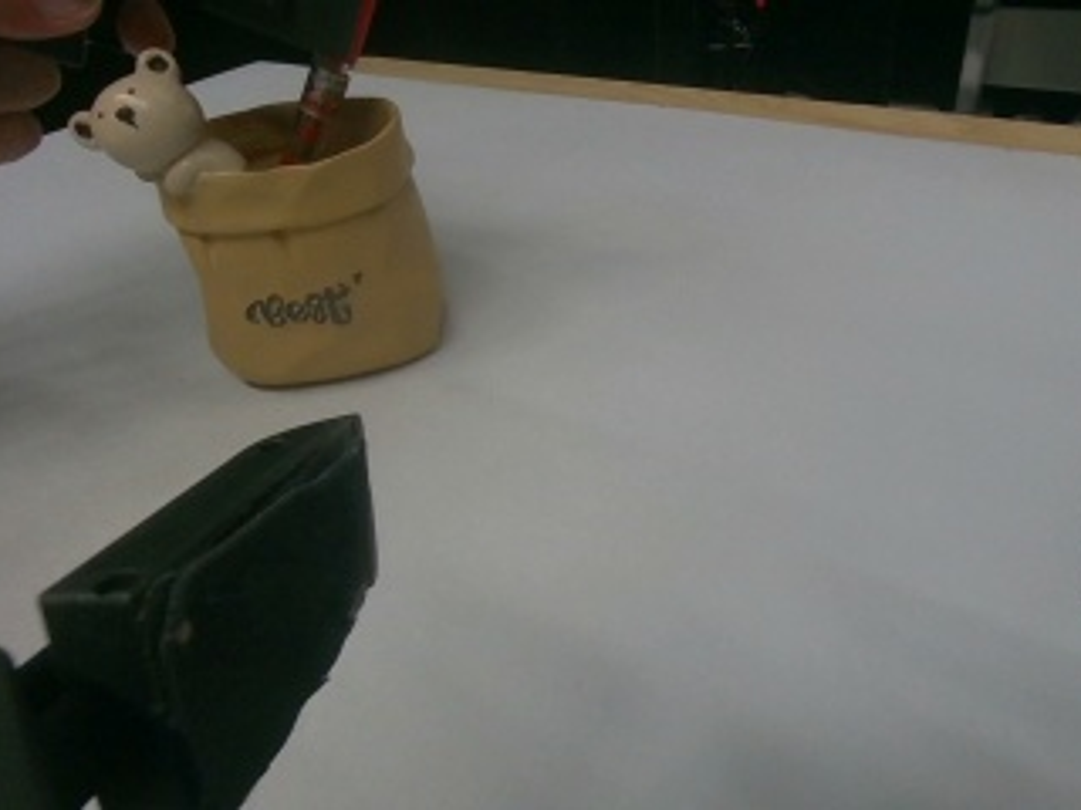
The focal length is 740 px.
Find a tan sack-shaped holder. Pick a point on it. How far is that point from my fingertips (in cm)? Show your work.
Where the fingertips would meet: pixel (712, 447), depth: about 11.2 cm
Tan sack-shaped holder: pixel (305, 234), depth: about 22.2 cm
Forward = object depth - fingertip depth = 22.2 - 11.2 = 11.0 cm
Right of the fingertips: about -11.4 cm
Down from the fingertips: about -5.8 cm
Distance = sqrt(forward^2 + right^2 + down^2) = sqrt(11.0^2 + (-11.4)^2 + (-5.8)^2) = 16.9 cm
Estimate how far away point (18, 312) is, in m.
0.316
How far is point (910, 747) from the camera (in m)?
0.147
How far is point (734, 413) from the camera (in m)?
0.229
